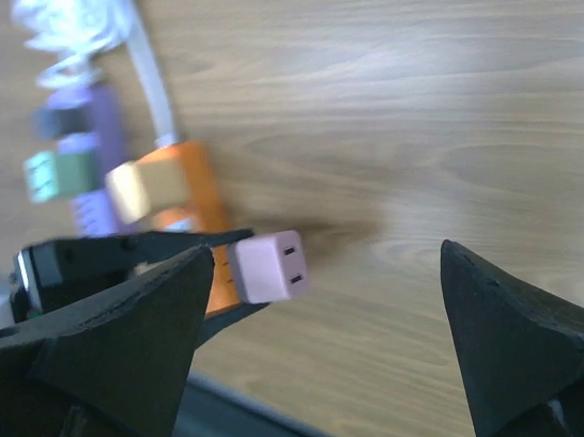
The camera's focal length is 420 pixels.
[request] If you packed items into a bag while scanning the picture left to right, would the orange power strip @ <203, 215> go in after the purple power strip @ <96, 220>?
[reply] Yes
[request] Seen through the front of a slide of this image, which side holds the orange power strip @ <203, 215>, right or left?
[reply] Left
